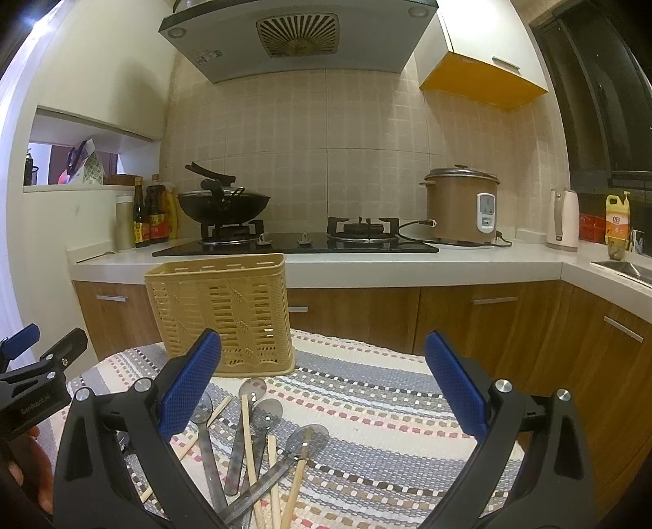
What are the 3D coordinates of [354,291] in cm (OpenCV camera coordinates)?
(5.6, 5.2, 48.1)

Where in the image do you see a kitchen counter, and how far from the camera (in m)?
[408, 264], 0.456 m

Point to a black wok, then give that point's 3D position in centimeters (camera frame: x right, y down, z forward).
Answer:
[223,207], at (-28.1, -15.8, 64.4)

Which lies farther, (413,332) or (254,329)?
(413,332)

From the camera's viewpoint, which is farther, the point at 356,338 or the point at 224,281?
the point at 356,338

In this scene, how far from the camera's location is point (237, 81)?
0.887 m

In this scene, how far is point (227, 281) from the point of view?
0.261 meters

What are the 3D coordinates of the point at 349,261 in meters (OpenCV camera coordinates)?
(0.044, -0.006, 0.463)

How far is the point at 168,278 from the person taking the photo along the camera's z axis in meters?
0.254

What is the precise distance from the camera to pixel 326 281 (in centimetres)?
46.4

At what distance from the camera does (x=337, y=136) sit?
3.128ft

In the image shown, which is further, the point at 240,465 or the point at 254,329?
the point at 254,329

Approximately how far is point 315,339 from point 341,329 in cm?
12.8

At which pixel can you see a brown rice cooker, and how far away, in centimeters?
[463,203], 67.8 centimeters

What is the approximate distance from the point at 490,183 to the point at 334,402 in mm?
769

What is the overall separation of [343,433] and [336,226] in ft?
2.089

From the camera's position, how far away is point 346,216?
3.363 feet

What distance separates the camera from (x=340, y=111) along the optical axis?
92.7 cm

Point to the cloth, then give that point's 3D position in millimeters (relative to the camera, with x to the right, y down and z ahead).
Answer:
(367,406), at (46, 153, 238)

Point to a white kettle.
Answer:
(564, 219)

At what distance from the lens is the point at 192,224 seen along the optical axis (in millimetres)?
1029

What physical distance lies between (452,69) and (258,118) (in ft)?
2.776
